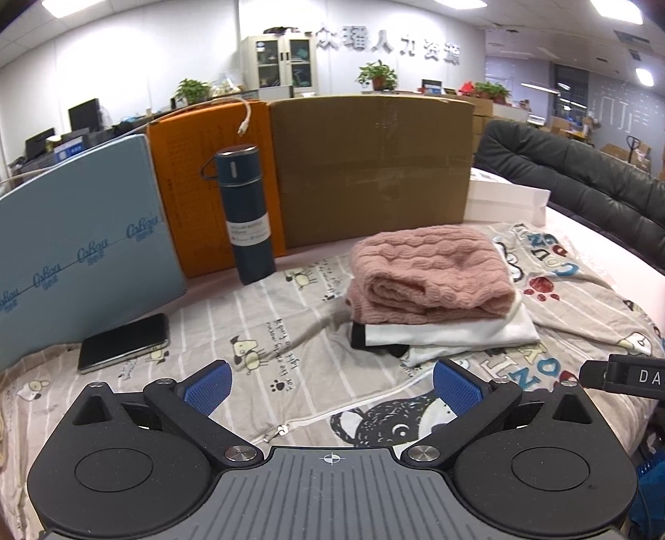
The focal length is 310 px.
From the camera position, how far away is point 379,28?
3586 mm

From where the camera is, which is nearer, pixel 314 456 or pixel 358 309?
pixel 314 456

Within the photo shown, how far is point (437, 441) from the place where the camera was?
6.3 centimetres

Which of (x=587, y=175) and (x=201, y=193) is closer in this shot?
(x=201, y=193)

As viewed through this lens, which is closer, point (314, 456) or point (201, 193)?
point (314, 456)

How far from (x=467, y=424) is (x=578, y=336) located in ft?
1.34

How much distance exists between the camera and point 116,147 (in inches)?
12.66

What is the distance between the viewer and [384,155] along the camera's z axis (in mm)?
545

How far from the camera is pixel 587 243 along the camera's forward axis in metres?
0.58

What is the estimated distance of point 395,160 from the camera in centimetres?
55.6

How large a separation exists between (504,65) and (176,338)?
715.0cm

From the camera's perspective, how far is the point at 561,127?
4842 mm

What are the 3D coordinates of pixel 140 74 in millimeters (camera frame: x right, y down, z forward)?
(-2300, -2390, 2667)

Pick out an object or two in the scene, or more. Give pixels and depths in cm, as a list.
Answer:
- grey cartoon-print sheet [291,325]: 38.4 cm
- folded pink knit sweater [428,277]: 35.0 cm
- folded white garment [453,333]: 34.3 cm
- dark blue flask [247,216]: 43.4 cm
- phone [124,344]: 36.9 cm

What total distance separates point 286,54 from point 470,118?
352.6 centimetres

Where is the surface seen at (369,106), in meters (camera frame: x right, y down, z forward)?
(0.064, -0.287, 0.491)

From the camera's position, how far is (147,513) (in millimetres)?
35

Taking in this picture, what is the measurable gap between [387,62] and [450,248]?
15.515 ft
